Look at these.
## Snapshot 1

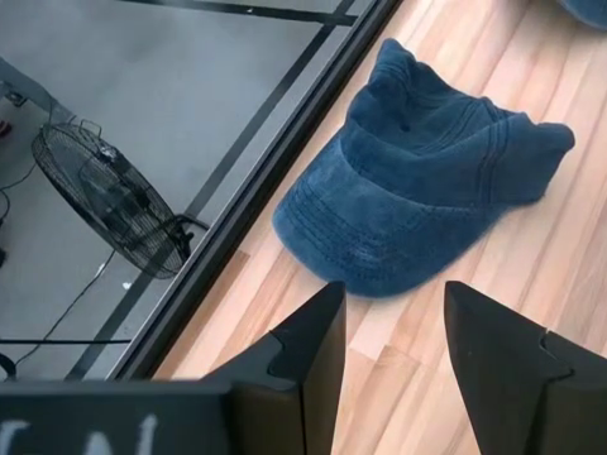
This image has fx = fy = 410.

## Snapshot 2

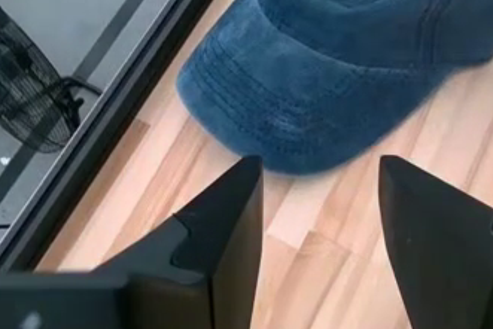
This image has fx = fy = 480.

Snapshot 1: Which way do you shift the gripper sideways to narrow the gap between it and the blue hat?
right
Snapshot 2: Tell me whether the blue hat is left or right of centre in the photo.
right
